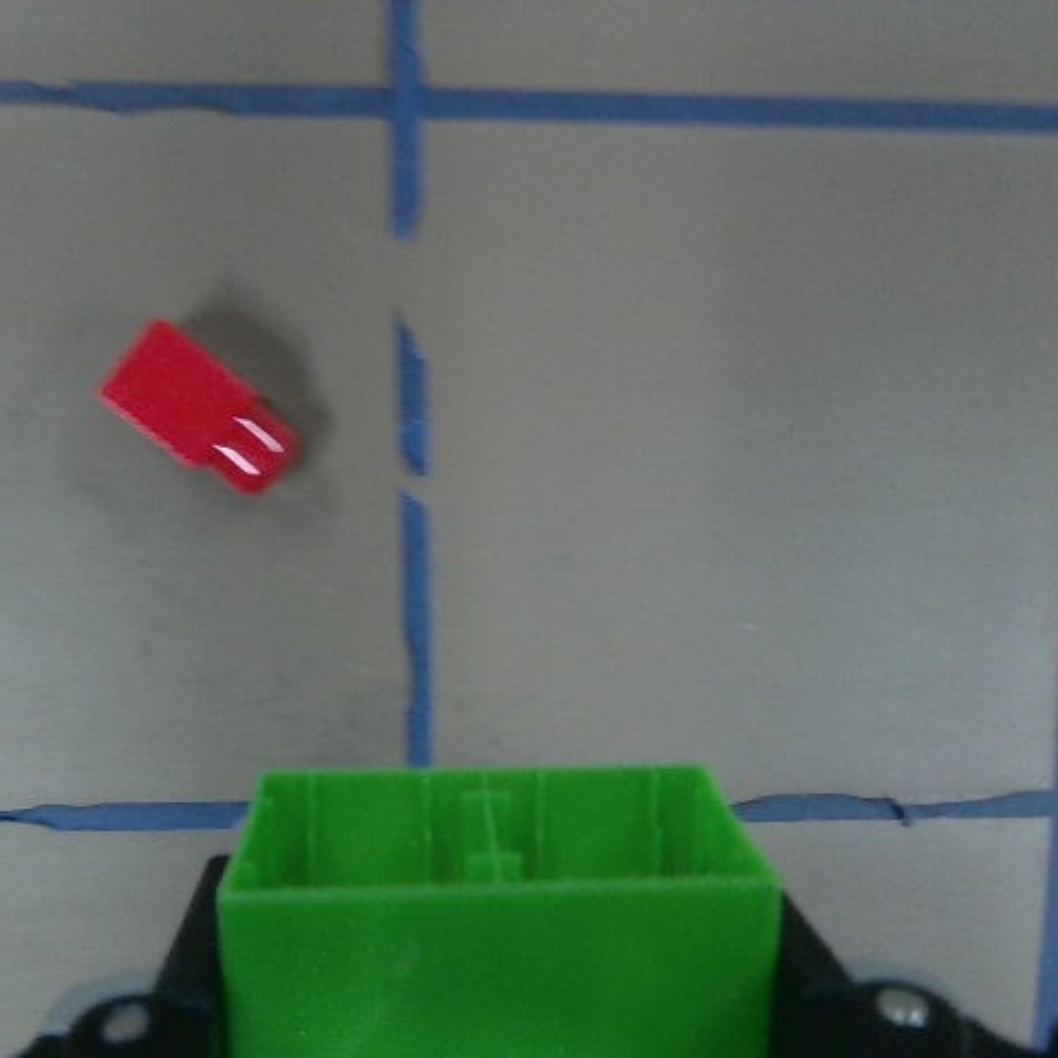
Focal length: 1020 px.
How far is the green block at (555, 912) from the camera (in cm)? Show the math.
Physical span ~ 6.4 cm
Opposite edges: (219, 912), (779, 912)
Span in the image = 779 - 219 = 560 px
Distance from the camera = focal length * physical span / span in the image = 1020 * 6.4 / 560 = 11.7 cm
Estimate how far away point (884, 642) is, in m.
0.365
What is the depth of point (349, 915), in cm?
11.5
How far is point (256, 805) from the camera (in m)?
0.136
